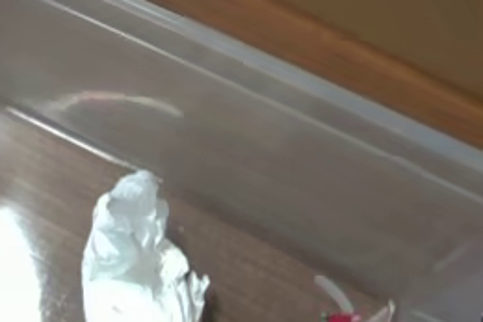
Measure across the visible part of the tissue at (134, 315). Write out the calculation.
Actual span ≈ 4.3 cm
Opposite edges: (84, 315), (201, 315)
Apparent span = 201 - 84 = 117 px
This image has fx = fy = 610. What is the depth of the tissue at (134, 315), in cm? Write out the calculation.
Depth = focal length · actual span / apparent span = 610 · 4.3 / 117 = 22.4 cm
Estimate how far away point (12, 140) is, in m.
0.291
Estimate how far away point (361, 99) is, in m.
0.205
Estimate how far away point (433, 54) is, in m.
0.324
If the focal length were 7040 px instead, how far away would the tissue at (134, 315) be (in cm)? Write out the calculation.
Depth = focal length · actual span / apparent span = 7040 · 4.3 / 117 = 258.7 cm
